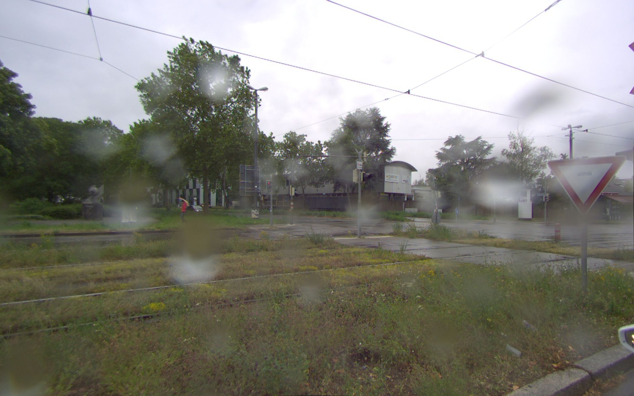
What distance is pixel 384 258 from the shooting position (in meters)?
8.57

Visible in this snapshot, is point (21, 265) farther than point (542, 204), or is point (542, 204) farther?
point (21, 265)

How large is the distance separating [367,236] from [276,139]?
47885 millimetres

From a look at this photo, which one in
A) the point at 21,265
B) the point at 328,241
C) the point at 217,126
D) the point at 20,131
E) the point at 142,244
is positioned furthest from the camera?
the point at 217,126

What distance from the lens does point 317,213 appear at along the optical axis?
42856mm

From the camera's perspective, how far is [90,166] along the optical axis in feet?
149

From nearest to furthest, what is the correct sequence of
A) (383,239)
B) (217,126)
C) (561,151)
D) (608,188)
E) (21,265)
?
(21,265)
(383,239)
(217,126)
(561,151)
(608,188)

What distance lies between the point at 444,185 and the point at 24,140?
49.1 m

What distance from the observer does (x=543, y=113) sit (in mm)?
4546

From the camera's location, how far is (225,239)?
33.9 feet

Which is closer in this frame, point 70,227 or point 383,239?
point 383,239

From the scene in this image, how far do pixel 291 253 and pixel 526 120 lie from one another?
244 inches

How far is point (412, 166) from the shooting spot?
64.7m

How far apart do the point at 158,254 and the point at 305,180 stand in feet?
176

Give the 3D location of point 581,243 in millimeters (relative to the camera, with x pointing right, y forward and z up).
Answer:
(9662, 11996, -1521)

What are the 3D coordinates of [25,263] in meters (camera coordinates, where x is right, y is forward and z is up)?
(-6.63, 7.33, -1.37)

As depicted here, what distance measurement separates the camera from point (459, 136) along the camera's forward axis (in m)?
76.6

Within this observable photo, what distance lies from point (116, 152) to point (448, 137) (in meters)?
68.5

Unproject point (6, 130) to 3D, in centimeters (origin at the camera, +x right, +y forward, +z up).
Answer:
(-1998, 2072, 427)

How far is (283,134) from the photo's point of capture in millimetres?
57081

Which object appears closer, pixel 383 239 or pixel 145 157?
pixel 383 239

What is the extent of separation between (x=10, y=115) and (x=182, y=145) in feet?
40.6

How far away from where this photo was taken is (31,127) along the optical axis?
24532mm
